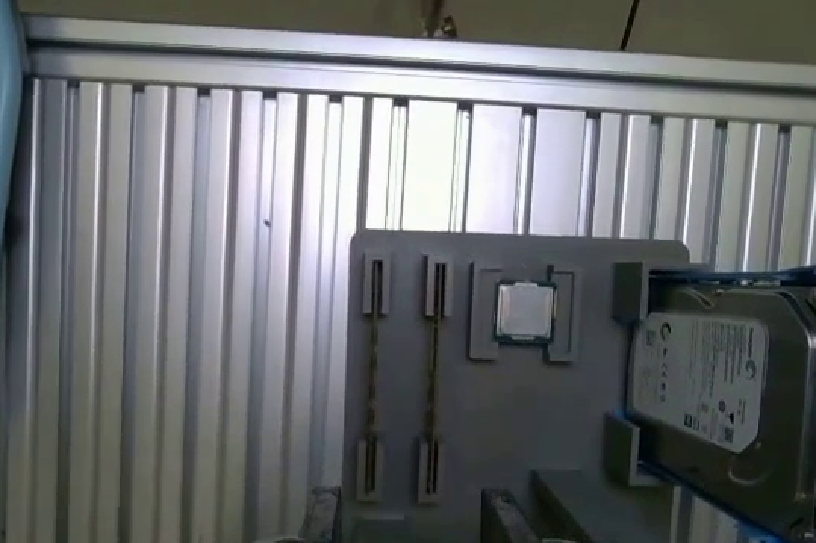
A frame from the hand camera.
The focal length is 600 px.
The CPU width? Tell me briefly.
Somewhere near 1.3 in.

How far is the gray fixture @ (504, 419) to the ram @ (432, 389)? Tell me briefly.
Roughly 1.9 in in a straight line.

